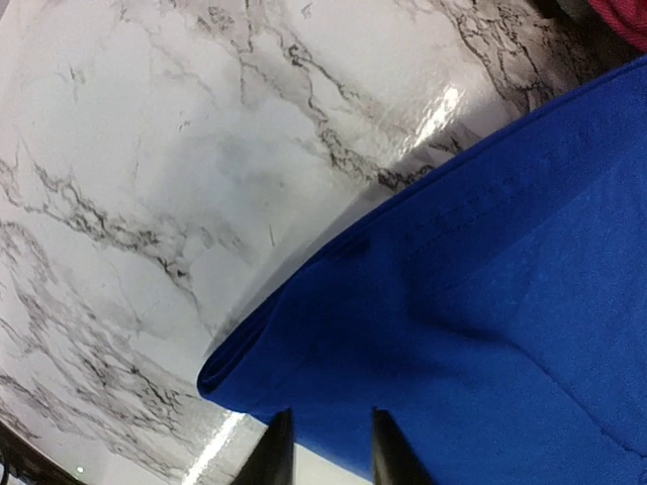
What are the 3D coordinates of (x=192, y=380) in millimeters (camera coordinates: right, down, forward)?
(-68, 65, 152)

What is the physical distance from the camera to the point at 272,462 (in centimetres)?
6.5

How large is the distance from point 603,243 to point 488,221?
0.08 m

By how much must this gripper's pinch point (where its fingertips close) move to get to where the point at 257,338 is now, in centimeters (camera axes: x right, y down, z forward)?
(-3.1, -1.6, 4.2)

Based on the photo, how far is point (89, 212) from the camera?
0.427 feet

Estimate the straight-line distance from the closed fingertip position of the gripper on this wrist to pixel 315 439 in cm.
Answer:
7.7

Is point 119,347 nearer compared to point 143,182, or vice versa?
point 143,182

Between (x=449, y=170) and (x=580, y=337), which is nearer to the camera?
(x=449, y=170)

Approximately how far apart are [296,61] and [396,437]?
0.13m

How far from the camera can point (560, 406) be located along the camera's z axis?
0.16m

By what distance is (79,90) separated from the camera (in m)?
0.12

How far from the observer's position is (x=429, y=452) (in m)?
0.16

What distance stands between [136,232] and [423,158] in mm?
124

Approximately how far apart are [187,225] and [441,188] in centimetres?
10.2

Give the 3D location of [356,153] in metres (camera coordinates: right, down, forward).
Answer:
(0.010, -0.037, 0.126)

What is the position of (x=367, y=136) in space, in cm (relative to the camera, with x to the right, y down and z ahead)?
(1.4, -4.3, 12.5)

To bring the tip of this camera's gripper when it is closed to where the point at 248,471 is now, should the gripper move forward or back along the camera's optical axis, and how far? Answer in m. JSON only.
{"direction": "back", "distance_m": 0.031}

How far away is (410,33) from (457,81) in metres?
0.03

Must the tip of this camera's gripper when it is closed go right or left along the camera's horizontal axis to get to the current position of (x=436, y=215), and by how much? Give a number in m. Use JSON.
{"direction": "right", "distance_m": 0.039}

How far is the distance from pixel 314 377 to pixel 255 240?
0.06 metres

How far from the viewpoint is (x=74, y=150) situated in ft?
0.40

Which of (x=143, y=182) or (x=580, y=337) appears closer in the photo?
(x=143, y=182)

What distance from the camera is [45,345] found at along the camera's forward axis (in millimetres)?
149

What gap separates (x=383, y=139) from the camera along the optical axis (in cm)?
12.5

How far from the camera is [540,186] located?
123 millimetres
